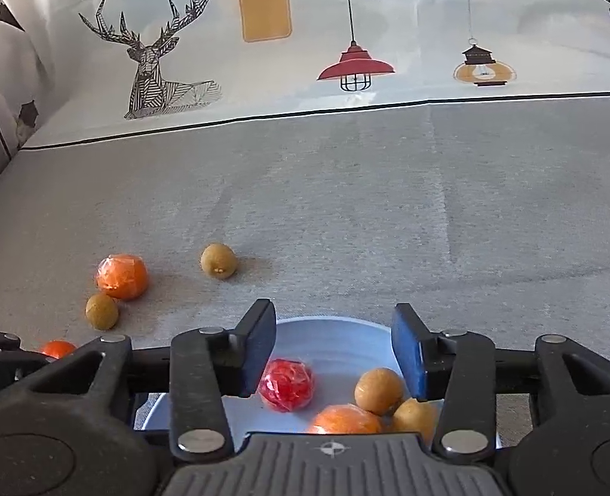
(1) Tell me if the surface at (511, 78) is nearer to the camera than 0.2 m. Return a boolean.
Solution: False
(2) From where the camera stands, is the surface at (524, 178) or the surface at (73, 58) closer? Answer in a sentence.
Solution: The surface at (524, 178) is nearer.
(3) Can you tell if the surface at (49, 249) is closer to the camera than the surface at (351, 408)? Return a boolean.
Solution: False
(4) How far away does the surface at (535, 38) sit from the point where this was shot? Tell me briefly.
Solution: 0.420 m.
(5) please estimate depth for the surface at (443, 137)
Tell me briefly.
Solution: Around 0.372 m.
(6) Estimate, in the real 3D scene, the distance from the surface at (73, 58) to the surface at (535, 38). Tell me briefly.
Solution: approx 0.595 m
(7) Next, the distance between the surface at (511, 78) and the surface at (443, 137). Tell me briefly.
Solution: Around 0.120 m, point to point.
